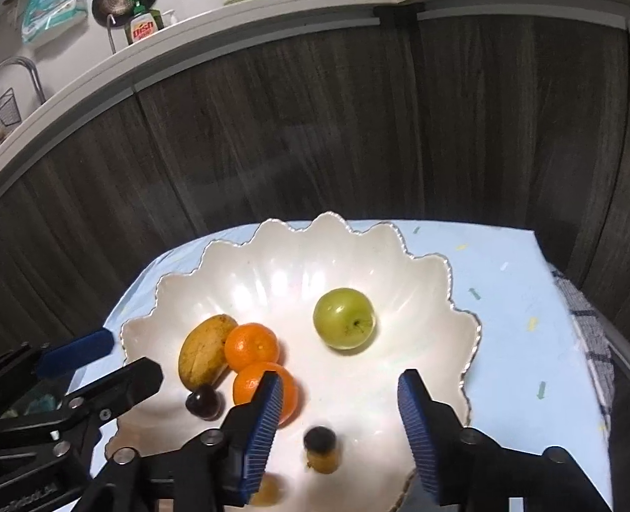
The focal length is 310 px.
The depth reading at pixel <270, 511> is 14.5 cm.
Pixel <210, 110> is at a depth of 42.3 cm.
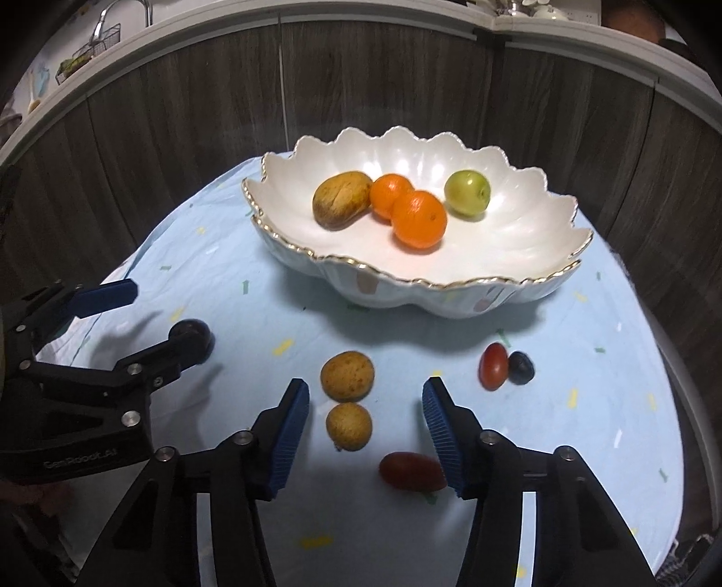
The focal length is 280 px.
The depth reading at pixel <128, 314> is 17.7 cm.
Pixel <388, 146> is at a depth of 29.5 cm.
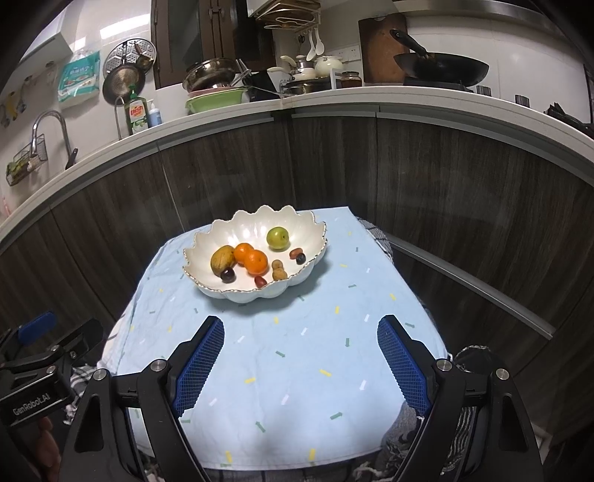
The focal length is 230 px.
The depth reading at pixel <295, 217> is 51.2 cm.
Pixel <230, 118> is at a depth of 60.0 cm.
